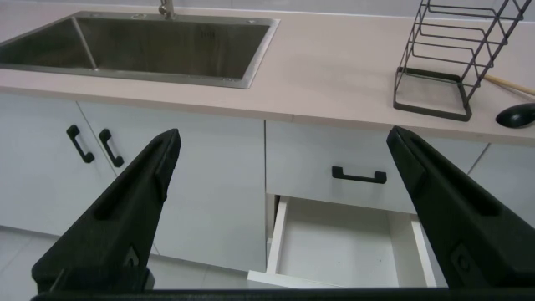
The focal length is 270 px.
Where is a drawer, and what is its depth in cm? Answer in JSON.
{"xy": [344, 246], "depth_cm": 72.6}
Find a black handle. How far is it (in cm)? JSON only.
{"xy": [379, 180], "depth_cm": 52.3}
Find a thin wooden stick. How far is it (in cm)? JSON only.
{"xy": [495, 79], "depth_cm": 53.7}
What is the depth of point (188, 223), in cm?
78.4
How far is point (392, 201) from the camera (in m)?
0.579
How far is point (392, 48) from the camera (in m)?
0.671
